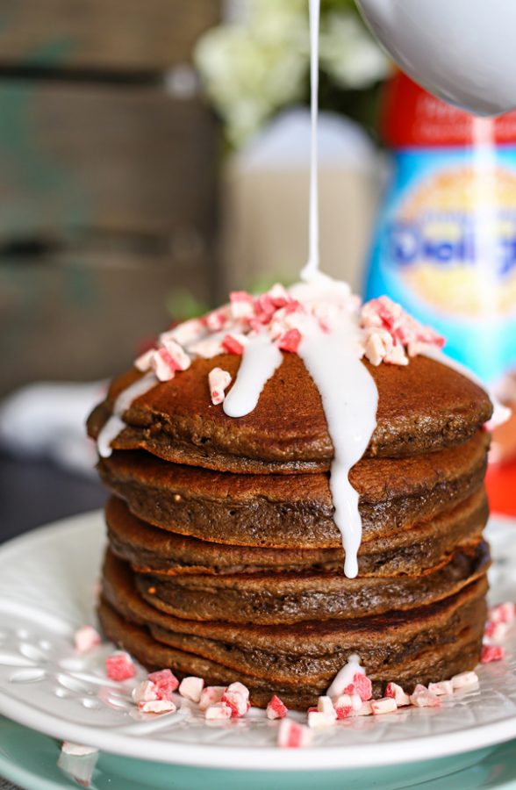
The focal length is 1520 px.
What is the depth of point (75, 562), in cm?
51.8
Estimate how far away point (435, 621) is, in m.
0.43
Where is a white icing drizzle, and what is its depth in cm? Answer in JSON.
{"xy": [344, 421], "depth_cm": 40.6}
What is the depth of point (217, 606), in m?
0.42
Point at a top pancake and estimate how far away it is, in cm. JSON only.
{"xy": [291, 417], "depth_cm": 40.9}
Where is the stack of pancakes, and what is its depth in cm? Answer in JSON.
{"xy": [282, 539], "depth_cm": 40.9}
